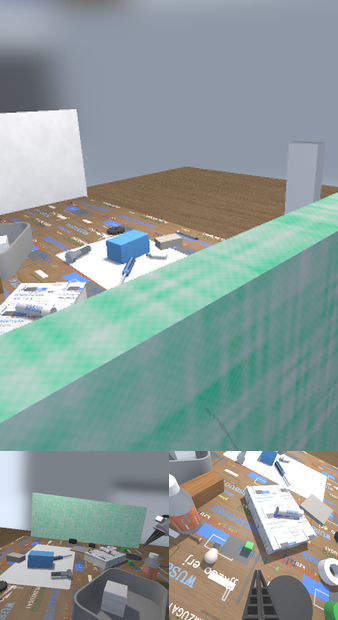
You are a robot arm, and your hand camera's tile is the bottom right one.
the cylinder distance to camera = 7.4 inches
the book side relative to gripper (left/right) = right
the bulb left-right offset relative to the gripper = left 3.1 inches
